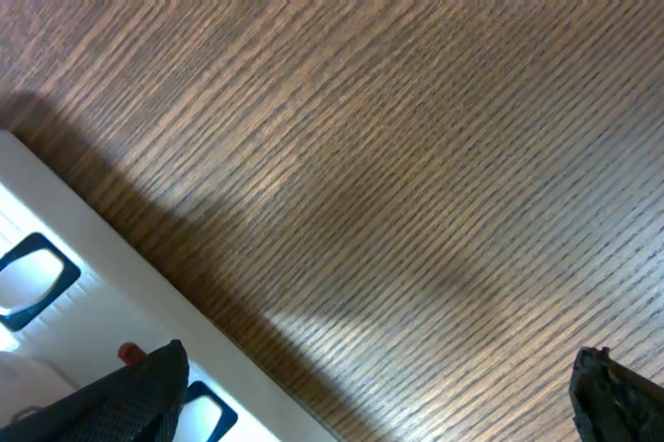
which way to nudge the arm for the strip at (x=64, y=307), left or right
Hmm, left.
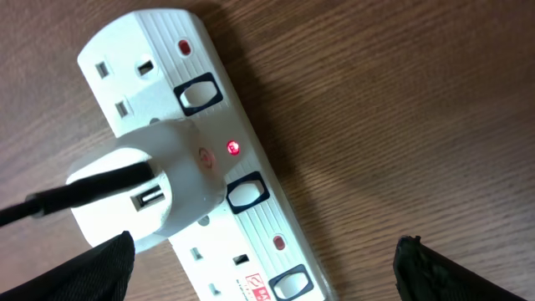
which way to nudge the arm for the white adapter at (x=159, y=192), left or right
Hmm, left.
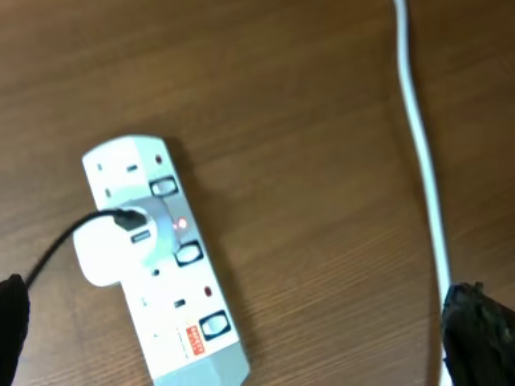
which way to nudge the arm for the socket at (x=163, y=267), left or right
Hmm, left.
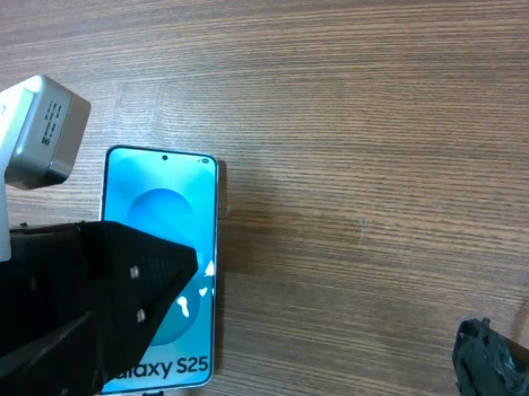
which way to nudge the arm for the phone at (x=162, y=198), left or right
Hmm, left.
